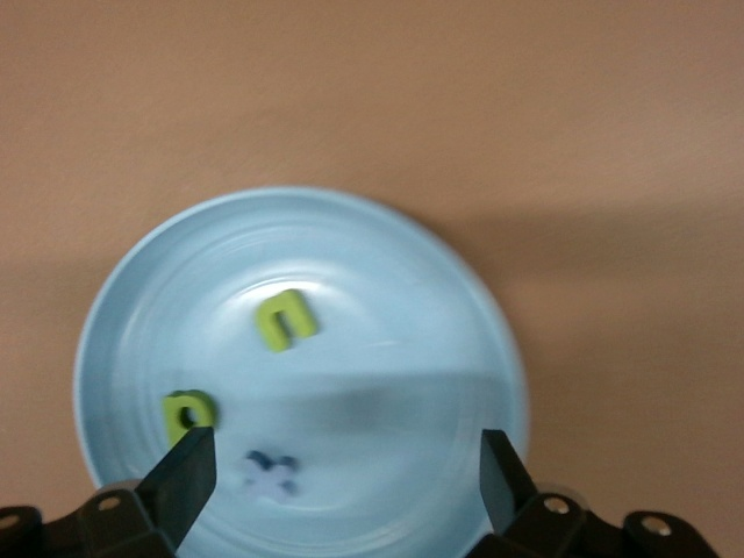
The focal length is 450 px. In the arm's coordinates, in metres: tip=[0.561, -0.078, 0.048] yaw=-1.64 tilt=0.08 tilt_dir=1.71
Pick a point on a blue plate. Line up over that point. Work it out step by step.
Blue plate: at (378, 401)
Going straight down, the gripper lands at: (362, 403)
Error right in the image: about 0.008 m
Error up in the image: about 0.002 m
Image right, in the arm's axes = (cos(yaw), sin(yaw)) = (cos(-1.64), sin(-1.64)) = (-0.069, -0.998)
Image up, in the arm's axes = (-sin(yaw), cos(yaw)) = (0.998, -0.069)
Move = error right * image right + error up * image up = 0.008 * (-0.069, -0.998) + 0.002 * (0.998, -0.069) = (0.001, -0.008) m
Goal = tip + move = (0.561, -0.078) + (0.001, -0.008) = (0.562, -0.086) m
Distance to move = sqrt(0.001^2 + (-0.008)^2) = 0.008 m
Lined up before moving (within 0.02 m)? 0.008 < 0.02, so yes
